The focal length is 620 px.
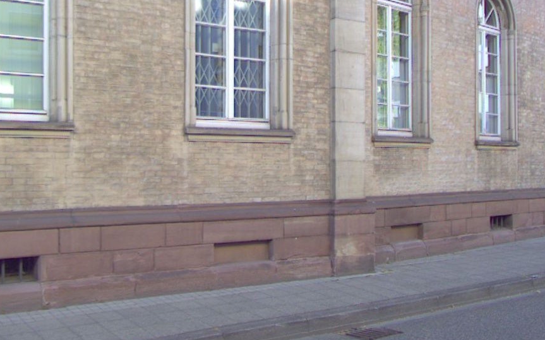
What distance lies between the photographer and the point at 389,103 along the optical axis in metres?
10.4

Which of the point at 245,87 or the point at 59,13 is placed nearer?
the point at 59,13

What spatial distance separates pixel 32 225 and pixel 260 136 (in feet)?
9.76

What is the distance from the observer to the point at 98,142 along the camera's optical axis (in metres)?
6.44

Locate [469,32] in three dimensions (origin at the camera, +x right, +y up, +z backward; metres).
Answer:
(3.41, 2.33, -11.42)

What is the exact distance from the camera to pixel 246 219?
750cm

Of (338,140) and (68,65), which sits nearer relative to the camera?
(68,65)

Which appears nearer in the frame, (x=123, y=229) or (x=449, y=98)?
(x=123, y=229)

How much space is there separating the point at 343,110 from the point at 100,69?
3.41 m

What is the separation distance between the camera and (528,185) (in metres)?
13.1

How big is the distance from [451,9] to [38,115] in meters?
7.59

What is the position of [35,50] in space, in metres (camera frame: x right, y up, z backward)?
(-2.64, 1.28, -6.62)

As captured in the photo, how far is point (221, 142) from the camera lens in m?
7.38

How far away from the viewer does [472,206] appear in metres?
11.4

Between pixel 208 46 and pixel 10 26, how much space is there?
2420 millimetres

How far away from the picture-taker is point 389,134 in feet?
31.8

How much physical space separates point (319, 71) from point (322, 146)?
94cm

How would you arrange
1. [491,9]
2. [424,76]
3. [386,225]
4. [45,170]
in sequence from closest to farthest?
[45,170] < [386,225] < [424,76] < [491,9]

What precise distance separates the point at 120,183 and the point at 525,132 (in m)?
9.17

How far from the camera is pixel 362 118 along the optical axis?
9272 mm

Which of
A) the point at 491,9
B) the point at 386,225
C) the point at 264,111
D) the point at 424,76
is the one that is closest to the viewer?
the point at 264,111

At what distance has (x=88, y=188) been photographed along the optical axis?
6.42 meters

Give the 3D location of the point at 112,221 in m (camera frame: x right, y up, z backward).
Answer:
(-1.70, -0.52, -6.44)
